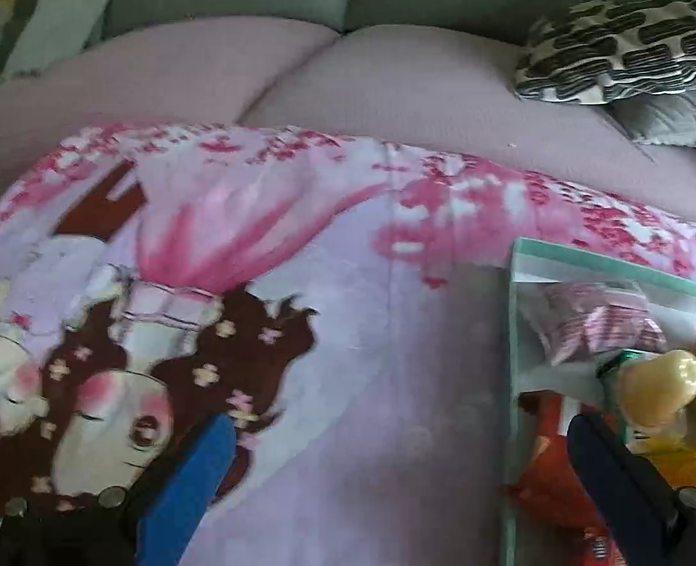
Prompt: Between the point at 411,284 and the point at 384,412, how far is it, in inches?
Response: about 3.4 in

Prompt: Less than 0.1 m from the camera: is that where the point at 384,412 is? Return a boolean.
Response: false

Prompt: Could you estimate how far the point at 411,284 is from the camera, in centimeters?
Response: about 24.6 cm

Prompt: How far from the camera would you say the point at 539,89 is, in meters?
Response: about 0.417 m

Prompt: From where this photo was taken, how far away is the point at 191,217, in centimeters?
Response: about 28.0 cm

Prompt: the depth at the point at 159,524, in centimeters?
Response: about 6.5 cm

